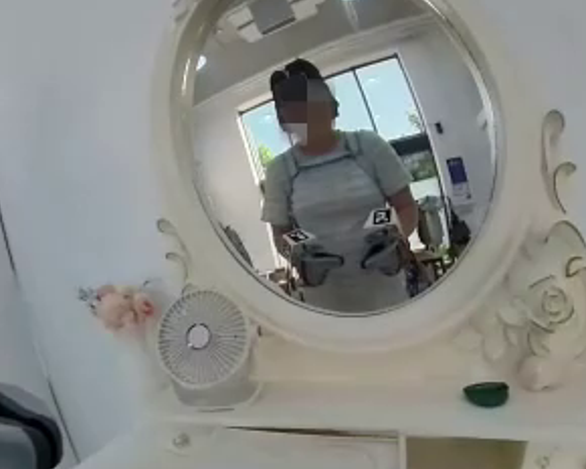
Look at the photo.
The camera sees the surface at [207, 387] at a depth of 38.1cm.
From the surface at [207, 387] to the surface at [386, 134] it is 44.3cm.
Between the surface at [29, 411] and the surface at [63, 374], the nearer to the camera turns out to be the surface at [29, 411].
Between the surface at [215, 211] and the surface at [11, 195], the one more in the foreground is the surface at [215, 211].
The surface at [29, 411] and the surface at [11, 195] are 107.3cm apart.
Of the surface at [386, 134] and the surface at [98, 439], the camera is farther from the surface at [98, 439].
